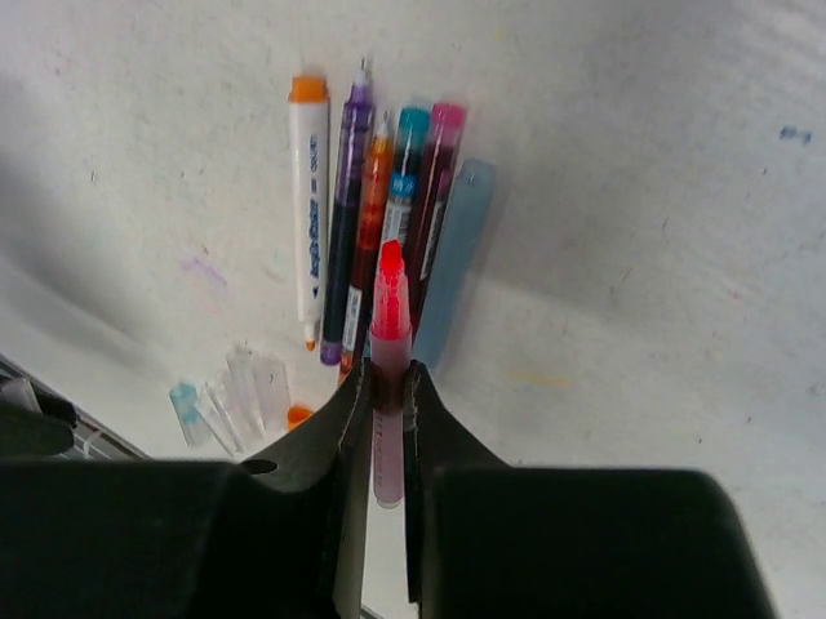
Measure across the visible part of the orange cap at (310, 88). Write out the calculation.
Actual span ≈ 1.1 cm
Endpoints: (292, 88), (325, 88)
Span in pixels = 325 - 292 = 33 px
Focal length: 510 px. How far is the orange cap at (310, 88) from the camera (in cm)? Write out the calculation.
Depth = focal length × actual span / span in pixels = 510 × 1.1 / 33 = 17.0 cm
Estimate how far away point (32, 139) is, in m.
0.24
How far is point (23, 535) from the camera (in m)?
0.03
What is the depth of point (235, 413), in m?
0.28
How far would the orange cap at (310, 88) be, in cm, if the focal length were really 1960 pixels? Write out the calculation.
Depth = focal length × actual span / span in pixels = 1960 × 1.1 / 33 = 65.3 cm
